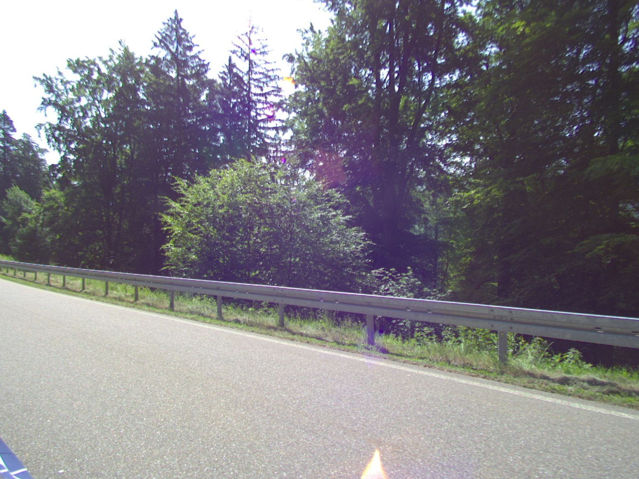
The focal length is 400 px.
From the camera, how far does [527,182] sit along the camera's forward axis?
13529 mm

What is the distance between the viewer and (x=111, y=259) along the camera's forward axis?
46.7m

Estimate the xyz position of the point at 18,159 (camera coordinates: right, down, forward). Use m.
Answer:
(-58.70, -15.05, 75.27)

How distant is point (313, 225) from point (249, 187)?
3192mm

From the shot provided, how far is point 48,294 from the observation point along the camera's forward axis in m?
13.0

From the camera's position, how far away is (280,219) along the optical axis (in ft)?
60.0

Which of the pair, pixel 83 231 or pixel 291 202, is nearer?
pixel 291 202

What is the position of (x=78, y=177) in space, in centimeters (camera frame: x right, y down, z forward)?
(-2500, -628, 4029)

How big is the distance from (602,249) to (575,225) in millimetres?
2908

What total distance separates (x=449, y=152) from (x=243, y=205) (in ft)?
55.0

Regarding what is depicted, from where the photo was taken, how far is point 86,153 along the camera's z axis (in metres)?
39.1

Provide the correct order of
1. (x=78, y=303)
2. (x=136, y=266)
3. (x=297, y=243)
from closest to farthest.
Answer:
(x=78, y=303) → (x=297, y=243) → (x=136, y=266)

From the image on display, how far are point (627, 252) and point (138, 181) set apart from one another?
40843 mm

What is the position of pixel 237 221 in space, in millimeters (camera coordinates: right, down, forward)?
(-3208, -694, 15410)

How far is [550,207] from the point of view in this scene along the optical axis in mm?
13687

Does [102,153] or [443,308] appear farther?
[102,153]

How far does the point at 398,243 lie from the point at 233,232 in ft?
41.6

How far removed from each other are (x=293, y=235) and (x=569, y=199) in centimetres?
977

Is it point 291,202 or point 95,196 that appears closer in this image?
point 291,202

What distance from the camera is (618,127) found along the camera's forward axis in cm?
1164

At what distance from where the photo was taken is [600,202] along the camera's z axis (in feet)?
46.5

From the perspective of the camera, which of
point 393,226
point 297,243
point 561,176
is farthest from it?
point 393,226

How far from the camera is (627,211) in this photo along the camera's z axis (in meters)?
12.1
